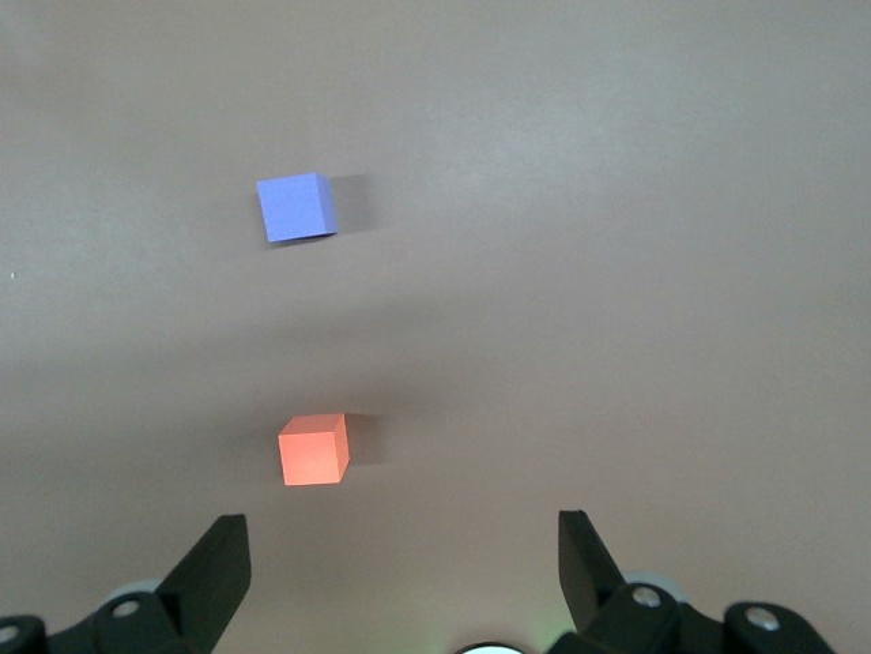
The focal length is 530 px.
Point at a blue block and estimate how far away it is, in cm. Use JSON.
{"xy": [297, 207], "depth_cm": 52.1}
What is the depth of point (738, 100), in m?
0.550
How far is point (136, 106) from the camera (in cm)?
56.3
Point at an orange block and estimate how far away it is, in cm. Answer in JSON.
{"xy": [313, 442], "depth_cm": 57.2}
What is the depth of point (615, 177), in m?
0.569
